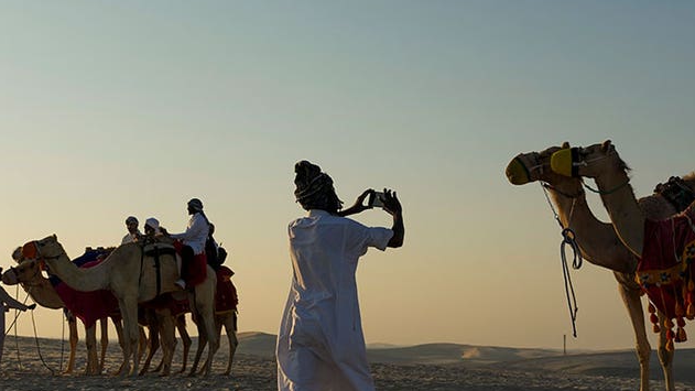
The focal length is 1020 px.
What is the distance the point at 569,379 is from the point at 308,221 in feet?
61.3

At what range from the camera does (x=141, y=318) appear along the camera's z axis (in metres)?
19.5

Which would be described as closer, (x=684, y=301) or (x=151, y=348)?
(x=684, y=301)

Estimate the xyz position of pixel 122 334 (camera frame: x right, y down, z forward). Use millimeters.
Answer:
(-3929, 2431, 17781)

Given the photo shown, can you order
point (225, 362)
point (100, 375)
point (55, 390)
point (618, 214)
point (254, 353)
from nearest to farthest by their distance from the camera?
point (618, 214), point (55, 390), point (100, 375), point (225, 362), point (254, 353)

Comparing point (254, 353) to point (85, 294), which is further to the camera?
point (254, 353)

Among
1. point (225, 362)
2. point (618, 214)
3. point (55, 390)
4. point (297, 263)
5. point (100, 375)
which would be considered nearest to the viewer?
point (297, 263)

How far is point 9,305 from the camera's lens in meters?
18.9

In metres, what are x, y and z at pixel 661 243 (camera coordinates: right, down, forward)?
(3.14, 0.49, 10.14)

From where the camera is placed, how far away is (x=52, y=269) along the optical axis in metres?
17.2

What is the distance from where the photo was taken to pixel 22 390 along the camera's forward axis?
14.0 meters

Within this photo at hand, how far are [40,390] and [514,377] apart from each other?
14.0m

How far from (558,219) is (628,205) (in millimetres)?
713

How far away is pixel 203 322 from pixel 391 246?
39.8 feet

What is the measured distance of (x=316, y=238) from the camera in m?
6.35

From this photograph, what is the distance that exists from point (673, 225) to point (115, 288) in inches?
405

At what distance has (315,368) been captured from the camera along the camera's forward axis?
6339mm

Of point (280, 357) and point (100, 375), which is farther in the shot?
point (100, 375)

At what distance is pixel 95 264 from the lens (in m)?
18.3

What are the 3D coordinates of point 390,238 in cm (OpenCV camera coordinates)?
(27, 27, 638)

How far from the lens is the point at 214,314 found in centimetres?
1846

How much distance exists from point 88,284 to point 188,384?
2.95 m

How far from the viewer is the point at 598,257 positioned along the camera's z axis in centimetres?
1034
